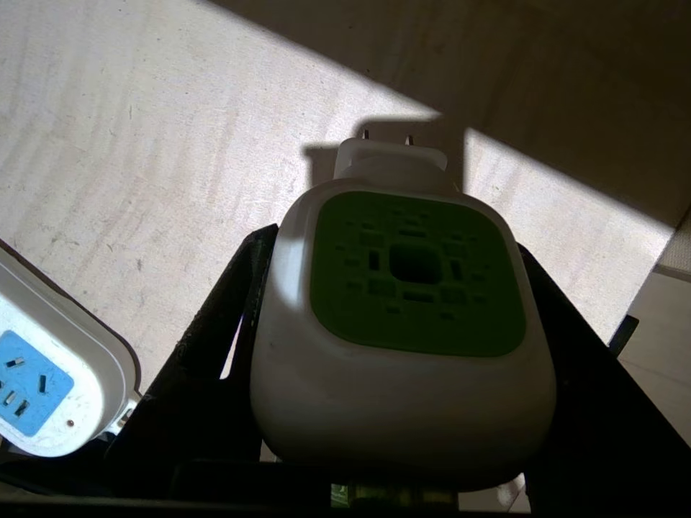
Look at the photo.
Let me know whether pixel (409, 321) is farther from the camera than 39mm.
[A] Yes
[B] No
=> [A] Yes
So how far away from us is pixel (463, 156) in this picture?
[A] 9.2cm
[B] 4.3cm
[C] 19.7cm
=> [C] 19.7cm
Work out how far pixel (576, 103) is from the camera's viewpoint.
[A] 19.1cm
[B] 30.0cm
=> [A] 19.1cm
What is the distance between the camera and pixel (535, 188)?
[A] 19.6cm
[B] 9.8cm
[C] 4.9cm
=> [A] 19.6cm
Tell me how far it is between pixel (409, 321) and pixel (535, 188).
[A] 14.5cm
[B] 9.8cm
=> [A] 14.5cm
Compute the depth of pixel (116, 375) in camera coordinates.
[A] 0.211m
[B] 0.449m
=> [A] 0.211m
